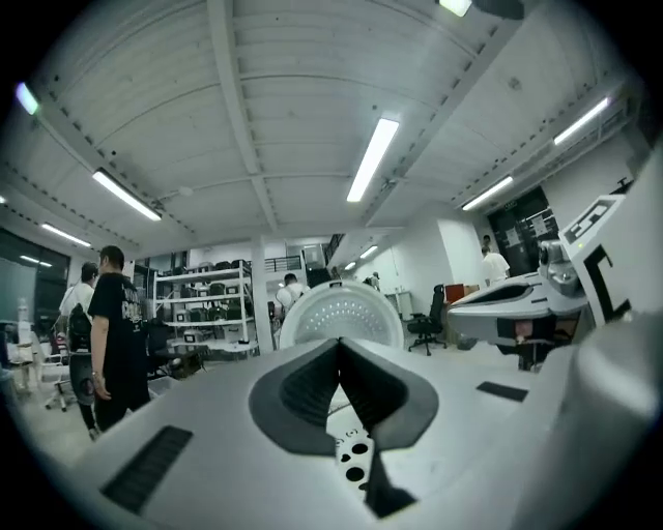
The camera is separated from the lid at pixel <338, 310> by 0.33m.
The point at <432, 307> sits 2.51m from the camera.
The distance of the lid at pixel <338, 310> from the point at <428, 170> is about 2.88m.
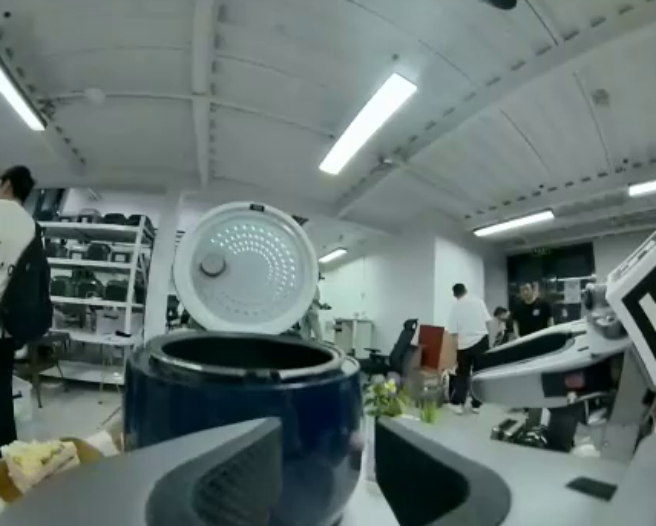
The camera is separated from the cooker at pixel <242, 407> by 0.13m.
The point at <141, 160> sits 2.52m from the camera.
The distance of the cooker at pixel <242, 407> from the point at <141, 160> is about 3.68m.
